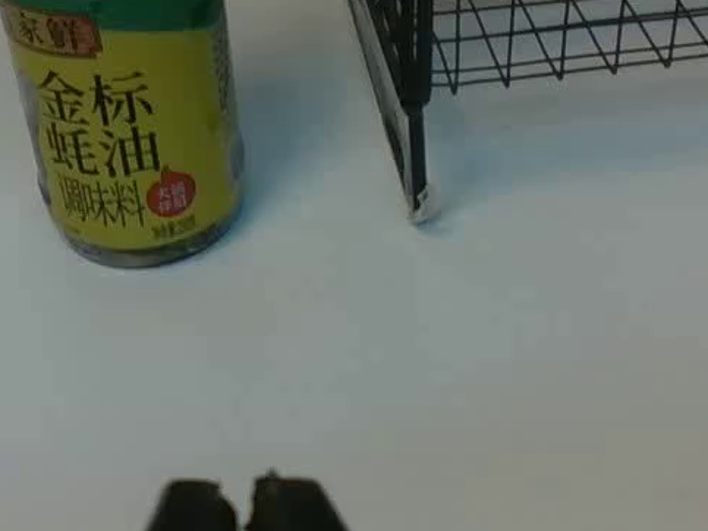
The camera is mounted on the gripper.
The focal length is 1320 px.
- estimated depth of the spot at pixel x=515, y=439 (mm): 307
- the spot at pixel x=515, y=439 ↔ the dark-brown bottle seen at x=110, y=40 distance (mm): 130
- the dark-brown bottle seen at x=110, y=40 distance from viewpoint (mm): 301
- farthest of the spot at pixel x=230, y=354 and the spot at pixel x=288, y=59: spot at pixel x=288, y=59
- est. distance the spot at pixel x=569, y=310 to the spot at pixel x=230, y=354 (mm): 85
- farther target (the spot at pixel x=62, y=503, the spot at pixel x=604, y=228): spot at pixel x=604, y=228
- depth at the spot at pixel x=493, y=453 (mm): 304
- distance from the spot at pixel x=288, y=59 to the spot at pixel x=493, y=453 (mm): 169
